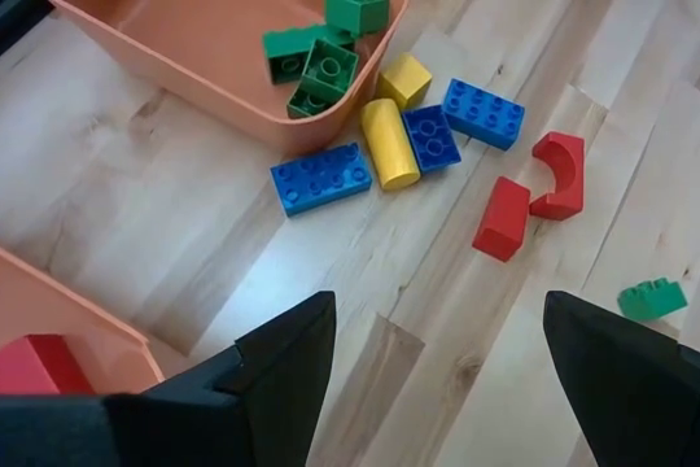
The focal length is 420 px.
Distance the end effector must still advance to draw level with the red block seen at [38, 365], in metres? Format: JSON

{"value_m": 0.091}

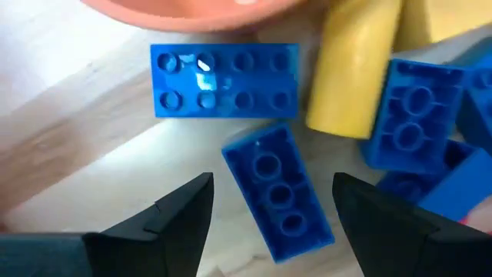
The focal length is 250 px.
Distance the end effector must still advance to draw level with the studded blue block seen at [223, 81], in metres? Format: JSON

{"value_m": 0.010}

